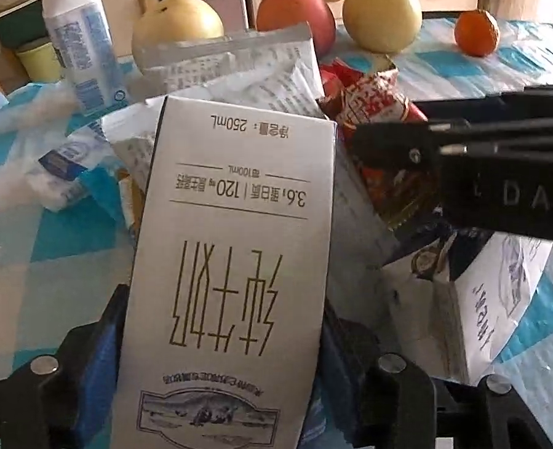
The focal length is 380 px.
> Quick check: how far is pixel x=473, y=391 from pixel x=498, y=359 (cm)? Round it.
9 cm
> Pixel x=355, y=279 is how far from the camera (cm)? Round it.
15 cm
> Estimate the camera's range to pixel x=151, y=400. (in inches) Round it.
4 in
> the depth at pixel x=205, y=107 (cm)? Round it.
11 cm
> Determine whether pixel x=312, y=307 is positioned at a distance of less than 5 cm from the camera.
no
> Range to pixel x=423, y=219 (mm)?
149 mm
